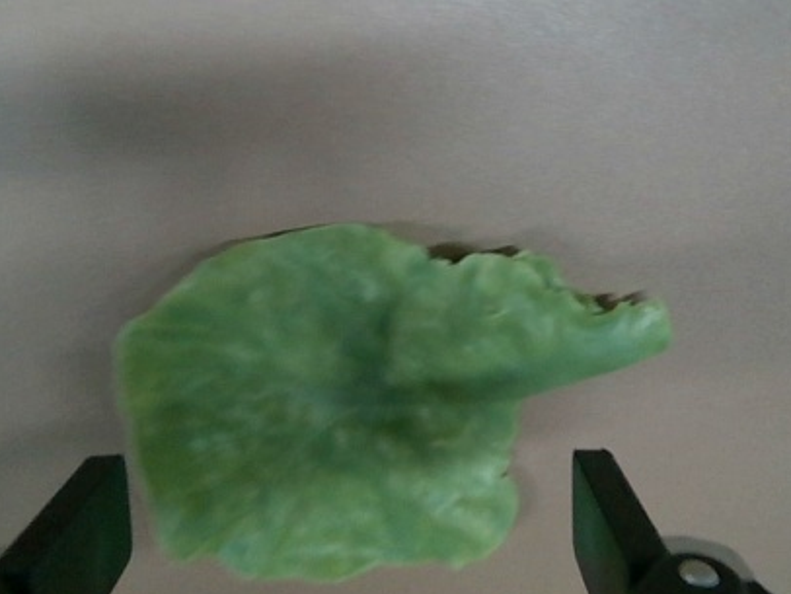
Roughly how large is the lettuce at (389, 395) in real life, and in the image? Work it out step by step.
True size ≈ 13.2 cm
Endpoints: (129, 425), (607, 371)
Size in pixels = √((607 − 129)² + (425 − 371)²) = 481 px
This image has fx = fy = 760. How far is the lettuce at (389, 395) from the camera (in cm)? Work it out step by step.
Distance = focal length × true size / size in pixels = 760 × 13.2 / 481 = 20.9 cm
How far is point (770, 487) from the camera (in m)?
0.224
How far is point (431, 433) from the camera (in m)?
0.211
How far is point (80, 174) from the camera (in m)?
0.196
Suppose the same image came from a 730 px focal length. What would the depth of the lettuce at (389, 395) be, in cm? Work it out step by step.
Distance = focal length × true size / size in pixels = 730 × 13.2 / 481 = 20.0 cm
